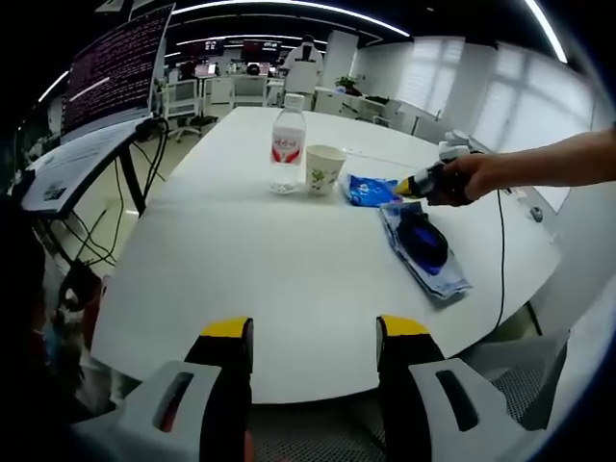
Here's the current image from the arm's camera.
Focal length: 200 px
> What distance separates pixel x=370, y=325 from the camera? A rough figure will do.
Its depth is about 22 cm.
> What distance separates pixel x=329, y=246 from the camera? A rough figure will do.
Its depth is about 30 cm.
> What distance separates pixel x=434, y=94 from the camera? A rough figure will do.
Its depth is about 251 cm.
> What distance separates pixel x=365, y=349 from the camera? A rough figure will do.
Its depth is about 19 cm.
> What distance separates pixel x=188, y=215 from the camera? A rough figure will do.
Its depth is about 29 cm.
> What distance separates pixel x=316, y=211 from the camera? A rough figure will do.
Its depth is about 35 cm.
